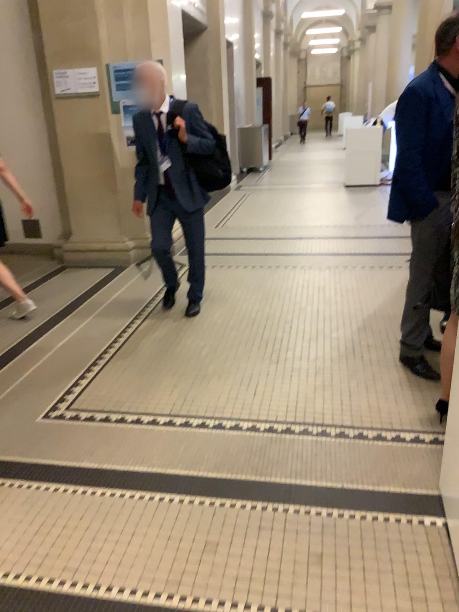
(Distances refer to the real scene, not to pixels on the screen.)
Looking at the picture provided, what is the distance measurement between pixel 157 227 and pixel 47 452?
180 cm

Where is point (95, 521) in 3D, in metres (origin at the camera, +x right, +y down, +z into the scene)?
(-0.49, 0.82, 1.89)

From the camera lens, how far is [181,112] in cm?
336

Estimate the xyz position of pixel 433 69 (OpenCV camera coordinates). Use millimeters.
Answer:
(1020, -1148, 2555)

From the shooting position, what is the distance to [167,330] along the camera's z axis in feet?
11.5

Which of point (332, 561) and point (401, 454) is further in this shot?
point (401, 454)

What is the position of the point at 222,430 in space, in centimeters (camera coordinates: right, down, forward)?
(-3, 62, 241)

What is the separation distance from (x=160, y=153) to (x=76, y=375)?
1.53m

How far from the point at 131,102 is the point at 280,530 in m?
3.66

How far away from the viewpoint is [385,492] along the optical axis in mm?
1957

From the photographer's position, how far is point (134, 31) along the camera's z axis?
466 centimetres

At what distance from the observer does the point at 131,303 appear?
158 inches

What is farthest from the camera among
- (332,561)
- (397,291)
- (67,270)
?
(67,270)

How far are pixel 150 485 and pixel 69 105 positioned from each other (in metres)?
3.90

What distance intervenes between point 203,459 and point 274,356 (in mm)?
1022

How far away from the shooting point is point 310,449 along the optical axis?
88.1 inches

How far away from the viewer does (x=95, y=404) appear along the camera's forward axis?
265cm

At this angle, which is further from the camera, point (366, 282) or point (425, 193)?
point (366, 282)

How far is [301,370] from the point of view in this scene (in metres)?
2.91

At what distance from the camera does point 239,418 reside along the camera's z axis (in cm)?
249

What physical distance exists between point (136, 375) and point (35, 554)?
1270 millimetres

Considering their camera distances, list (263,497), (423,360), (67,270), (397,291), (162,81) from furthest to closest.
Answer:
(67,270) → (397,291) → (162,81) → (423,360) → (263,497)
